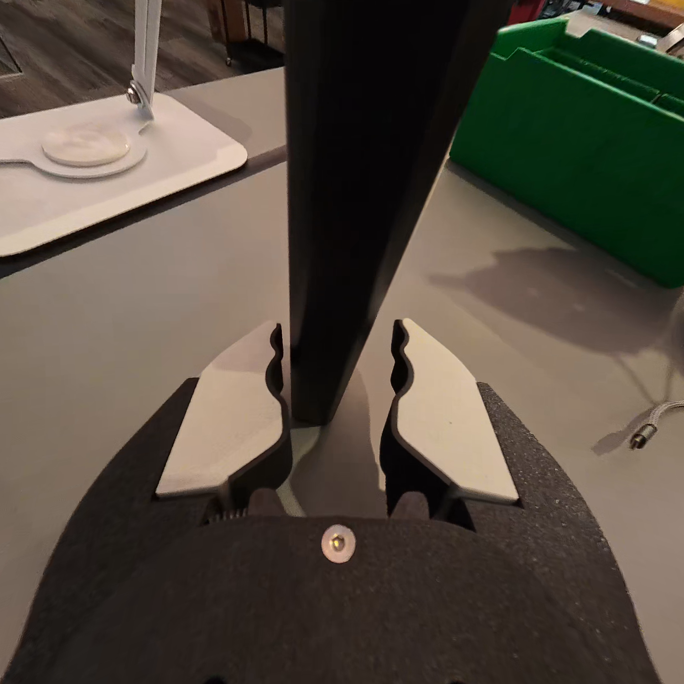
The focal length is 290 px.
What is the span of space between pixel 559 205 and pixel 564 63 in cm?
23.2

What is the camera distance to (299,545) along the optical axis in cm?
4.9

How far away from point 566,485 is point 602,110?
31.8cm

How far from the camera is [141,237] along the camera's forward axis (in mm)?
214

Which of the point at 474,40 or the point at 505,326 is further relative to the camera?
the point at 505,326

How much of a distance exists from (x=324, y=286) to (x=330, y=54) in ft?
0.148

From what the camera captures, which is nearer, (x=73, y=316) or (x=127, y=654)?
(x=127, y=654)

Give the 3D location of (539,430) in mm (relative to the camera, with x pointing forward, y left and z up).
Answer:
(182, -125, -56)

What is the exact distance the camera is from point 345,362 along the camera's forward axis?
10.8cm

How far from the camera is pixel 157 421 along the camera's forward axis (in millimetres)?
76

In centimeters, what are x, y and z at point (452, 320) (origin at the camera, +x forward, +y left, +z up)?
(21.7, -8.4, 1.7)

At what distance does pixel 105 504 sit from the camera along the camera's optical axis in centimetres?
5.8

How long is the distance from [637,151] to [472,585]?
1.131 feet

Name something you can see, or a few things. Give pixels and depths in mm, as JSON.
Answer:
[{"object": "grey table", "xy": [148, 333], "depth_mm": 177}, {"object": "green bin", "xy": [573, 148], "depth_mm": 257}, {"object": "tall black hub", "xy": [362, 185], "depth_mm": 55}]

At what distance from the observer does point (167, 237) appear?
218mm

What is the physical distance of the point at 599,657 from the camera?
0.039 meters

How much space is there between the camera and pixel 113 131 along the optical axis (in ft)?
0.832

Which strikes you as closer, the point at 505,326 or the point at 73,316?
the point at 73,316
